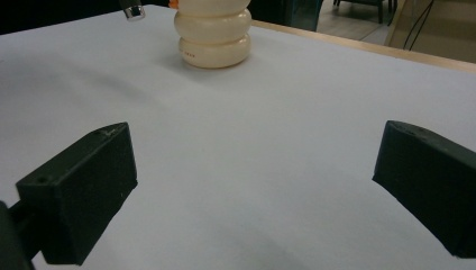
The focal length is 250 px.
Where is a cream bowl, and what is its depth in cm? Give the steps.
Position in the image: (213, 34)
Edges: (176, 28), (249, 25)
Span in pixels = sqrt((249 - 176)^2 + (28 - 25)^2) = 73 px
Physical span: about 9.2 cm
Distance from the camera = focal length * physical span / span in pixels = 250 * 9.2 / 73 = 31.5 cm
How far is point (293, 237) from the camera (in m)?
0.145
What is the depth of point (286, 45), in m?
0.395
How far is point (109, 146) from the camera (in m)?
0.074
